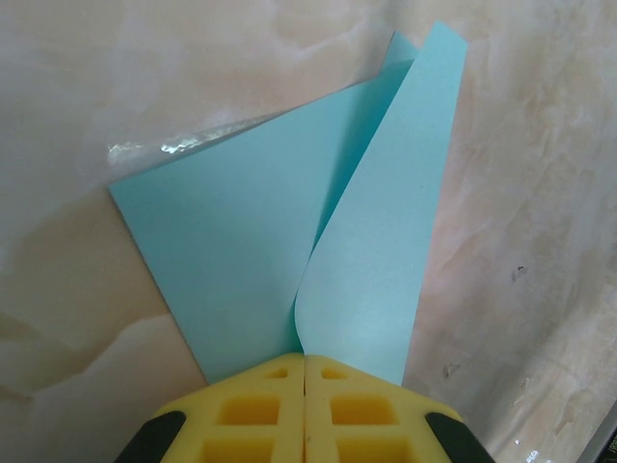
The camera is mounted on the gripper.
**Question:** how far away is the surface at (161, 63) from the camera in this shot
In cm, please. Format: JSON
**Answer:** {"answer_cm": 6.2}

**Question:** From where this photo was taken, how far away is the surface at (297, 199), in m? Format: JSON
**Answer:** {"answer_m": 0.083}

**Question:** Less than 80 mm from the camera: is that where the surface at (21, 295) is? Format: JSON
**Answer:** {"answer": true}

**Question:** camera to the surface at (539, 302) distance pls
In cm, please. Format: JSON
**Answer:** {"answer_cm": 18.2}

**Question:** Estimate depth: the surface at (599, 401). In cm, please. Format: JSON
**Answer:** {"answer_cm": 30.0}

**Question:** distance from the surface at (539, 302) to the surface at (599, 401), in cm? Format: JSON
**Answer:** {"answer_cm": 19.8}

